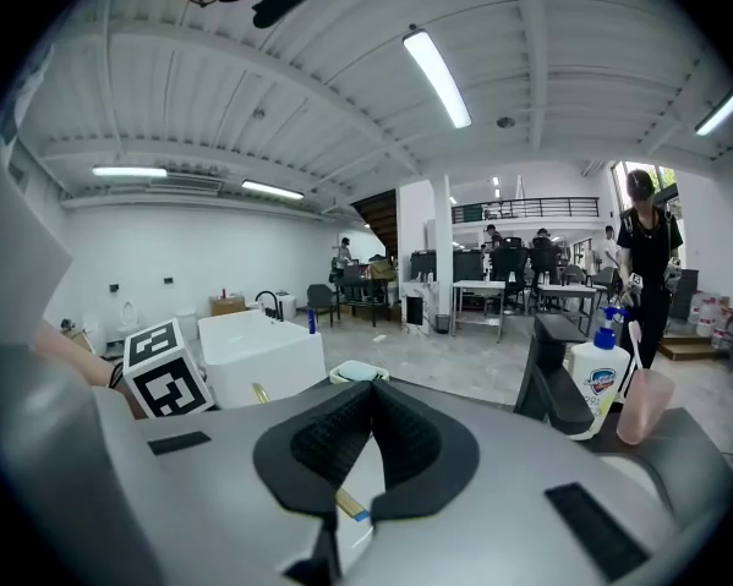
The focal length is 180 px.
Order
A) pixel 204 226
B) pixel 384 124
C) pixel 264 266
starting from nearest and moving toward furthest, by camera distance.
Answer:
pixel 384 124 → pixel 204 226 → pixel 264 266

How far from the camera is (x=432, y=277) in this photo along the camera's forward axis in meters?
3.169

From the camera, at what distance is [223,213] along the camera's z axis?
3.786 metres

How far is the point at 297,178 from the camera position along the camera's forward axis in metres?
3.249

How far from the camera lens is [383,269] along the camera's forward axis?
4.179 meters

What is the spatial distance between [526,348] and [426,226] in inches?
147.61

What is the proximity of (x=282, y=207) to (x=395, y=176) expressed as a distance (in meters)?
3.117

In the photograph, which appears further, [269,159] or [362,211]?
[362,211]

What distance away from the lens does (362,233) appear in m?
6.320

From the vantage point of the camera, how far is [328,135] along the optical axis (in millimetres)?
2246

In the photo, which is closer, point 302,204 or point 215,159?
point 215,159

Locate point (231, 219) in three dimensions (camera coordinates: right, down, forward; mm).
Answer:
(-3454, -1857, 3968)

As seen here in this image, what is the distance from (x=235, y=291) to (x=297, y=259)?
2027mm

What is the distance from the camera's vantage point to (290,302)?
15.916 ft

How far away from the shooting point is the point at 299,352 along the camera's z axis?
50.62 inches

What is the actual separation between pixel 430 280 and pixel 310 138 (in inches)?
120.04

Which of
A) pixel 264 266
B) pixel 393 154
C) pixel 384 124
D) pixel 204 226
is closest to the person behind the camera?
pixel 384 124

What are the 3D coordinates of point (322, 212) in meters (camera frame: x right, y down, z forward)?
(-1.289, -2.344, 5.055)

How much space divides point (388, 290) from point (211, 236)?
4.487 m

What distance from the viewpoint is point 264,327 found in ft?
5.367

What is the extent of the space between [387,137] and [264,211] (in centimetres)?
363.6

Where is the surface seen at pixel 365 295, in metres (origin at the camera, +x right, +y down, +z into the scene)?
(-0.029, 0.060, 4.357)

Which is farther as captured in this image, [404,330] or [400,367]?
[404,330]
